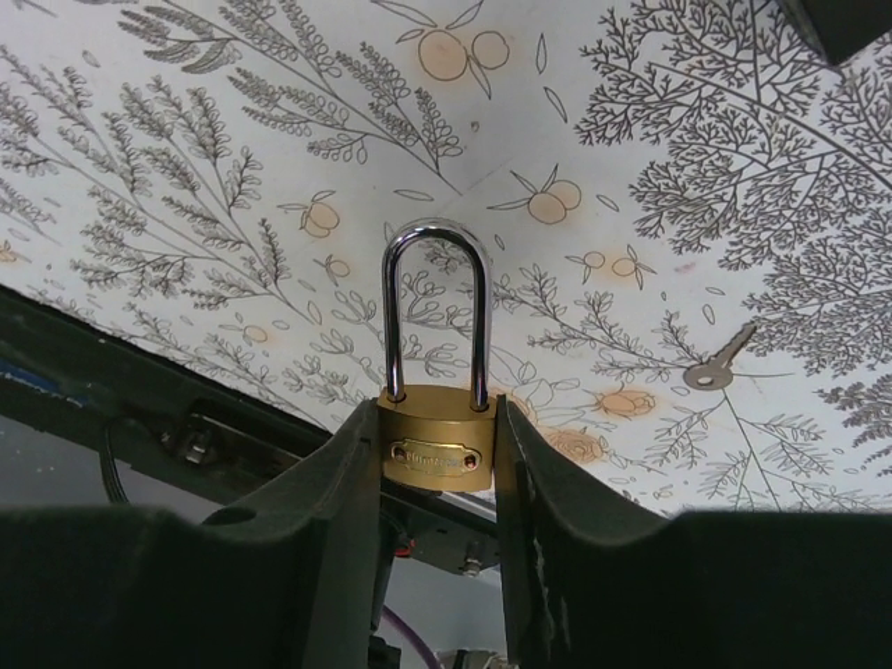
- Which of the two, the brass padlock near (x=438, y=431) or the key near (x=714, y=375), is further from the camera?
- the key
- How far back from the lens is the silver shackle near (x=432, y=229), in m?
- 0.114 m
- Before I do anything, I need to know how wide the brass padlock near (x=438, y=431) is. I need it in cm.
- 2.5 cm
